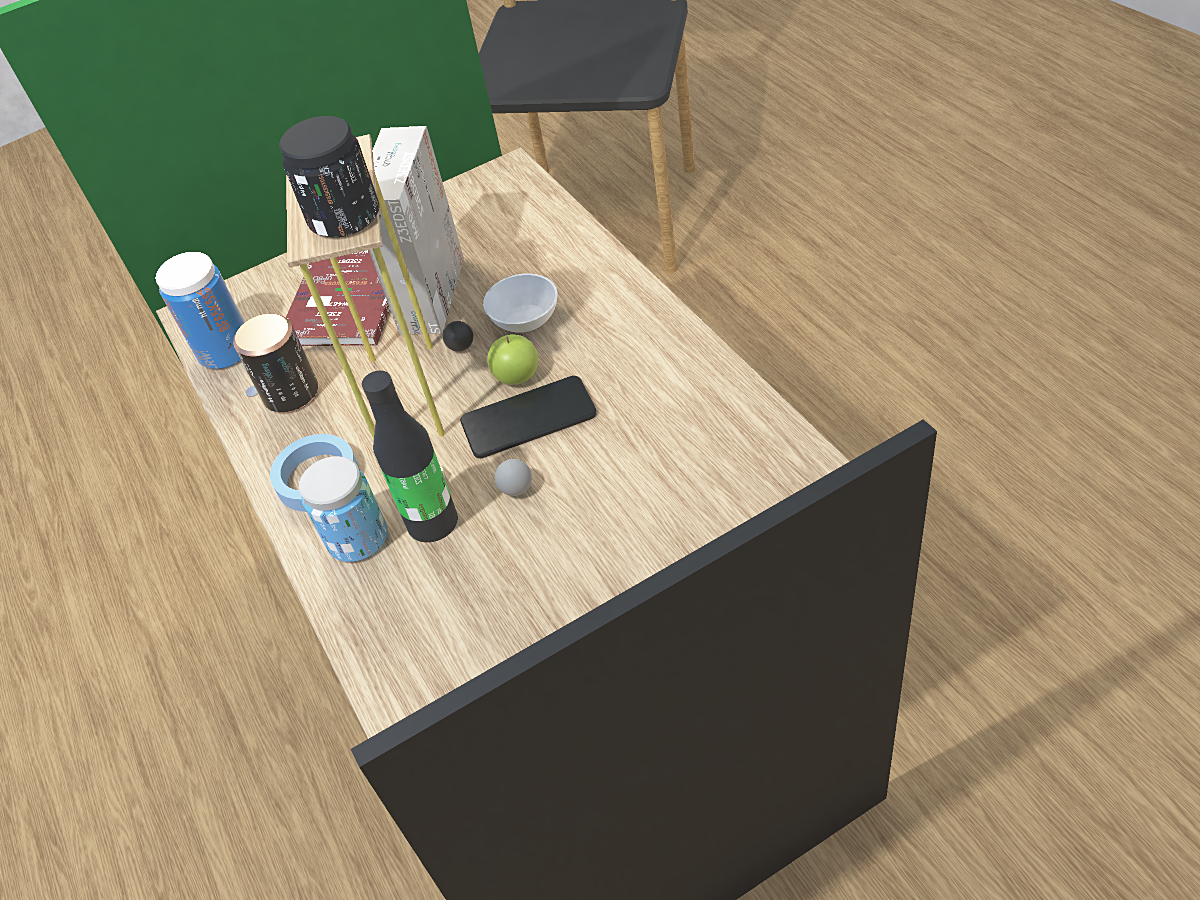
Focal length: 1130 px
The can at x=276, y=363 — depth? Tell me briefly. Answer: The camera is 1.38 m from the can at x=276, y=363.
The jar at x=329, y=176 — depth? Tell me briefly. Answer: The camera is 1.10 m from the jar at x=329, y=176.
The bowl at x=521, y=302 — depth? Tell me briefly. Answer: The camera is 1.52 m from the bowl at x=521, y=302.
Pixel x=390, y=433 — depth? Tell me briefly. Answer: The camera is 1.16 m from pixel x=390, y=433.
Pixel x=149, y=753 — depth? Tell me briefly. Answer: The camera is 1.96 m from pixel x=149, y=753.
